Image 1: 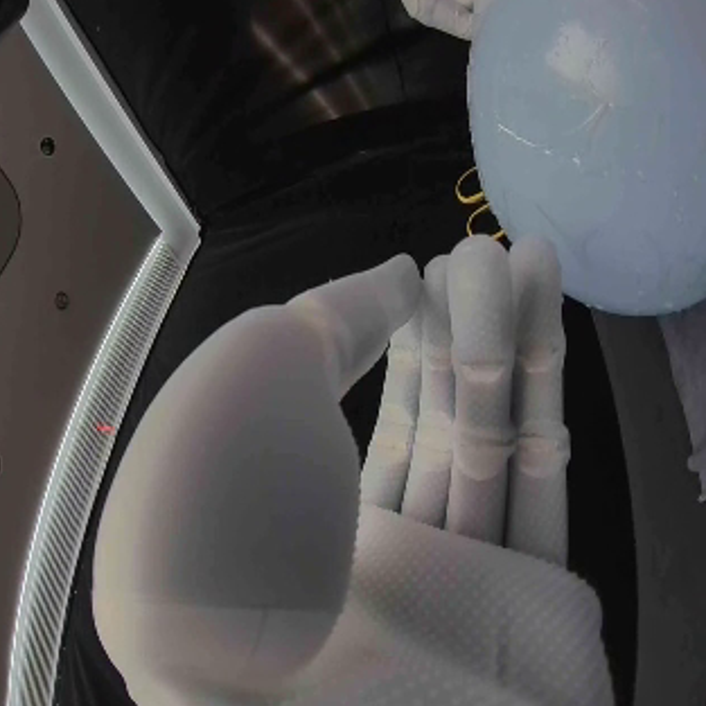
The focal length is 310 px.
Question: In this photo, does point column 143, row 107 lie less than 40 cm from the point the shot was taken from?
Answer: No

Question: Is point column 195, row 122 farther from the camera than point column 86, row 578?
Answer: Yes

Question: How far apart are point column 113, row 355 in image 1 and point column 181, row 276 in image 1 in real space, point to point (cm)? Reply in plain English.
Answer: The distance from point column 113, row 355 in image 1 to point column 181, row 276 in image 1 is 45.1 cm.

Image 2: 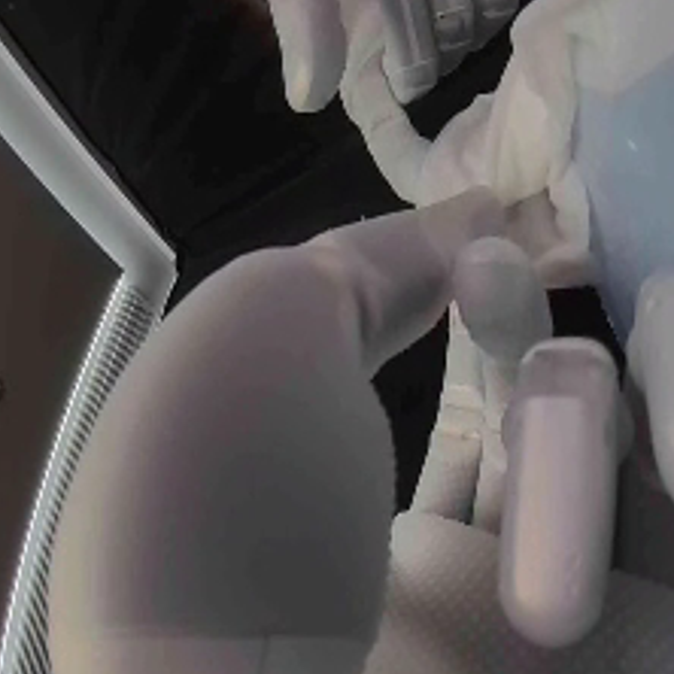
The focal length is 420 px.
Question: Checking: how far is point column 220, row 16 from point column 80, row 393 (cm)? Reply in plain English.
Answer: The distance separating point column 220, row 16 and point column 80, row 393 is roughly 93.5 cm.

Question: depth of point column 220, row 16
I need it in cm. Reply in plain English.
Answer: The camera is separated from point column 220, row 16 by 91.6 cm.

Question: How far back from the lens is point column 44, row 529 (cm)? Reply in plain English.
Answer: The z-distance from the camera to point column 44, row 529 is 95.1 cm.

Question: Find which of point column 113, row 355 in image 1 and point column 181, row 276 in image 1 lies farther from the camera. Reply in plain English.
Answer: Between point column 113, row 355 in image 1 and point column 181, row 276 in image 1, the one lying at greater depth is point column 181, row 276 in image 1.

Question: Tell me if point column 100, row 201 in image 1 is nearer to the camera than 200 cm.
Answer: Yes

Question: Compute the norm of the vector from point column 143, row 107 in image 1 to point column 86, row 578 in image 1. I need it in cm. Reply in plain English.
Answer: distance from point column 143, row 107 in image 1 to point column 86, row 578 in image 1 is roughly 152.0 cm

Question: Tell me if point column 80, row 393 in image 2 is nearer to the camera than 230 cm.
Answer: Yes

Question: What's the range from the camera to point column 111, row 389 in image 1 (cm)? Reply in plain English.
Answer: Point column 111, row 389 in image 1 is at a depth of 96.0 cm.

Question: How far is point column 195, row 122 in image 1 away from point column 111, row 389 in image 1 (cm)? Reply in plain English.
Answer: The distance separating point column 195, row 122 in image 1 and point column 111, row 389 in image 1 is roughly 93.1 cm.

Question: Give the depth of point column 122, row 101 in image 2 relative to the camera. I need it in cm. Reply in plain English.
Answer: Along the camera's viewing axis, point column 122, row 101 in image 2 is 111.7 cm out.

